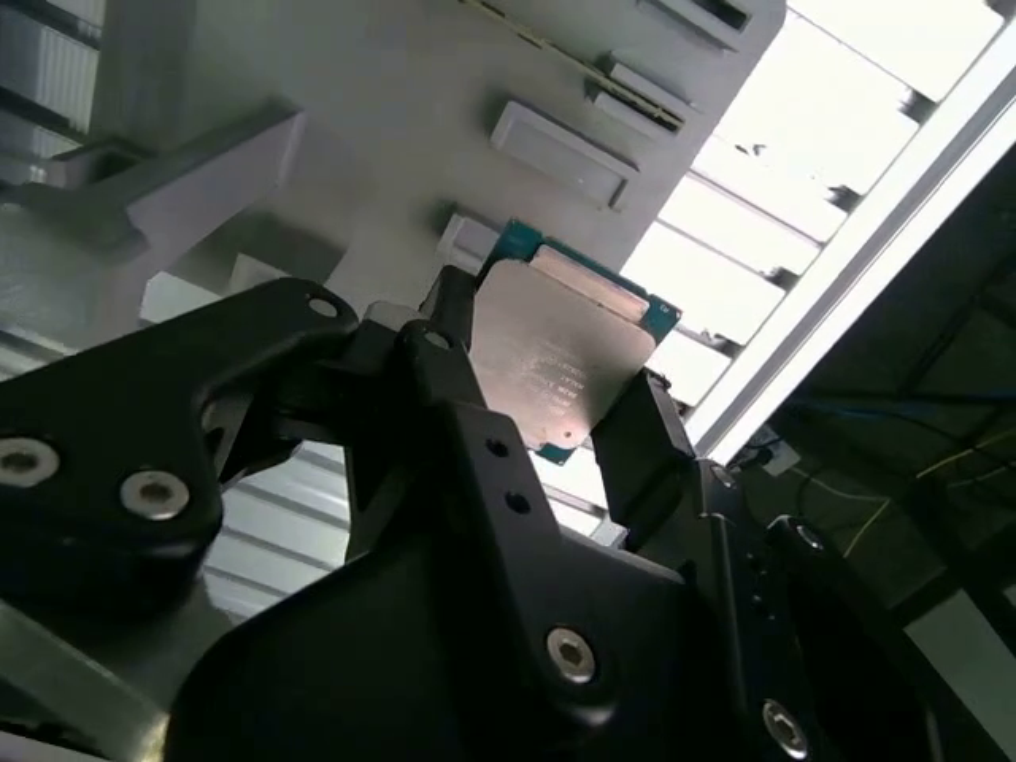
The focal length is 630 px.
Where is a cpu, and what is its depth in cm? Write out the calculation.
Position in the image: (559, 342)
Edge pixels: (473, 301), (622, 390)
Size in the image = √((622 − 473)² + (390 − 301)²) = 174 px
Actual size ≈ 4.1 cm
Depth = focal length × actual size / size in the image = 630 × 4.1 / 174 = 14.8 cm
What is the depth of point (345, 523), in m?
0.37
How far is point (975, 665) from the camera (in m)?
1.46
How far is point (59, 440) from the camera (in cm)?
6.1
